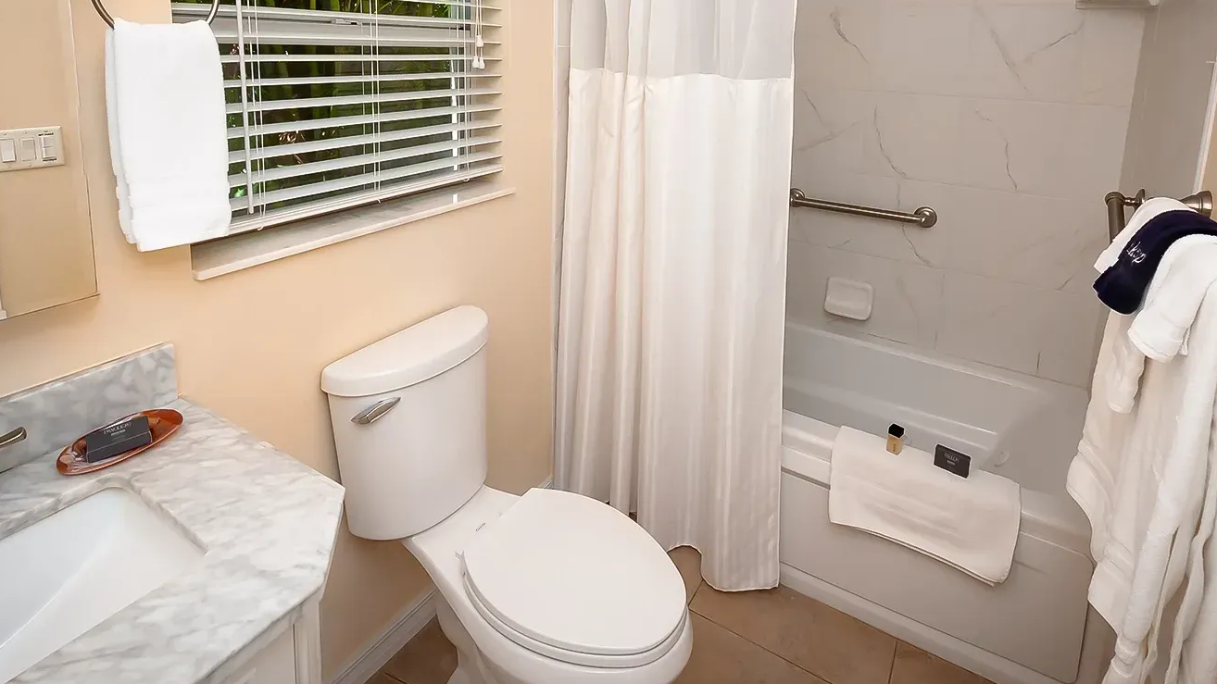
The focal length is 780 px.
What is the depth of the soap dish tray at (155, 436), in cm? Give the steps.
Endpoints: (56, 467), (182, 415)
Actual size ≈ 20.4 cm
Size in pixels = √((182 − 56)² + (467 − 415)²) = 136 px
Distance = focal length × actual size / size in pixels = 780 × 20.4 / 136 = 117.0 cm
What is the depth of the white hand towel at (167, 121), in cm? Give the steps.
Endpoints: (164, 22), (176, 246)
Actual size ≈ 34.1 cm
Size in pixels = √((176 − 164)² + (246 − 22)²) = 224 px
Distance = focal length × actual size / size in pixels = 780 × 34.1 / 224 = 118.7 cm
